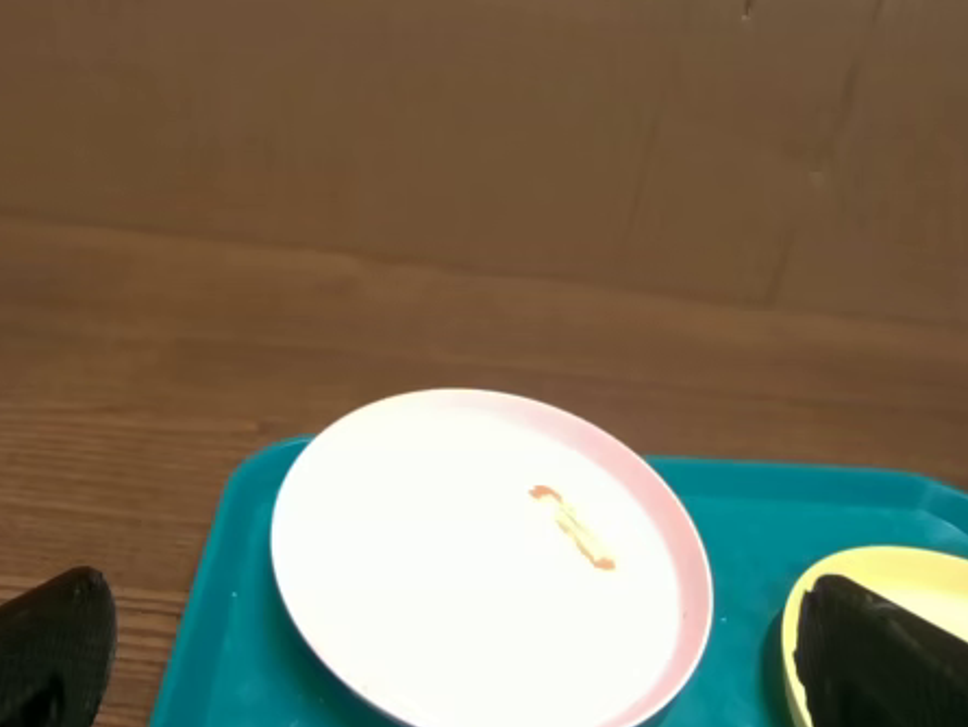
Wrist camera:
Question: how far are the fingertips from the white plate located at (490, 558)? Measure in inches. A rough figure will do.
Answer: 9 in

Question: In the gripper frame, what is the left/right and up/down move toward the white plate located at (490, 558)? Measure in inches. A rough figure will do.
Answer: right 1 in / down 6 in

